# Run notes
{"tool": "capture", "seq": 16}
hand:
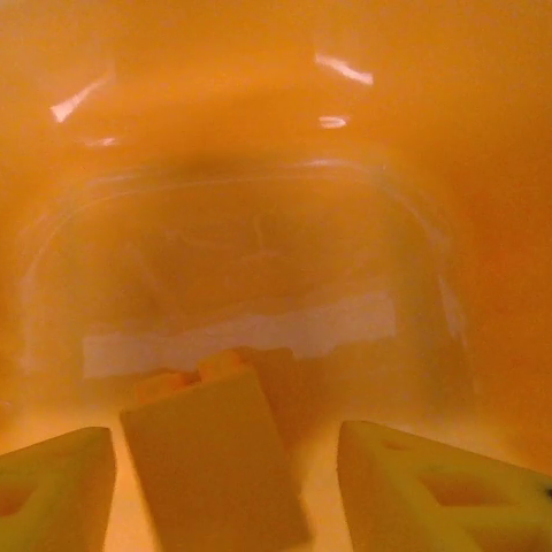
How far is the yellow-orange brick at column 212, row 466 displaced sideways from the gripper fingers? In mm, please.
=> Roughly 2 mm to the left.
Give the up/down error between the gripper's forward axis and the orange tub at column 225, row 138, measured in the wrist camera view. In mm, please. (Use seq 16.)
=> 51 mm up in the wrist view.
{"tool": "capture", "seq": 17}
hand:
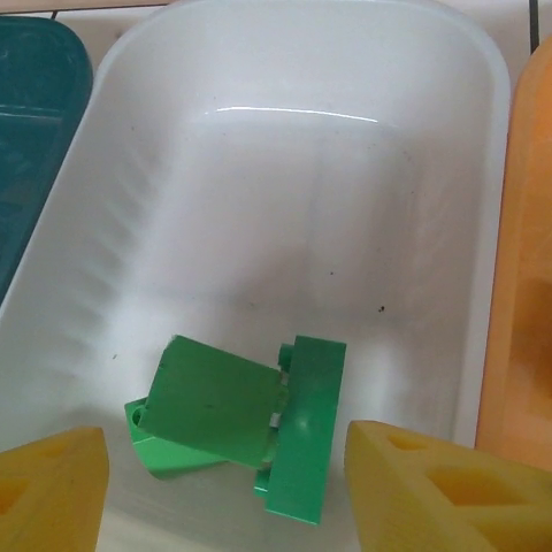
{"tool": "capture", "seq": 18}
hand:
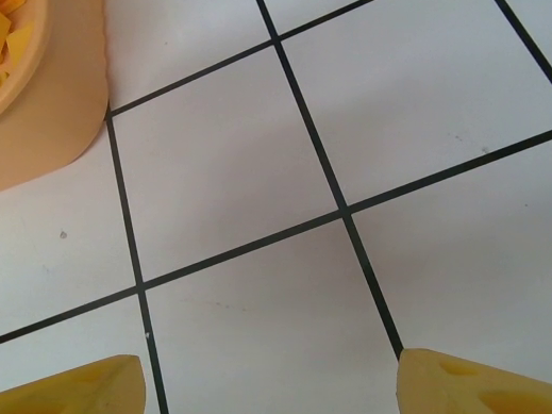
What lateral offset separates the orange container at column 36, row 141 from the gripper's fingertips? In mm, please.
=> Roughly 107 mm to the left for the orange container at column 36, row 141.
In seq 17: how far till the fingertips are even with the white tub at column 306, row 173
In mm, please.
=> 163 mm in the pointing direction.
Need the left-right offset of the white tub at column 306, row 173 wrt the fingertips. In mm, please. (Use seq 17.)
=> That's 45 mm to the right.
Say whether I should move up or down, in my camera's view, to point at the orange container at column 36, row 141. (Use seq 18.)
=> Up.
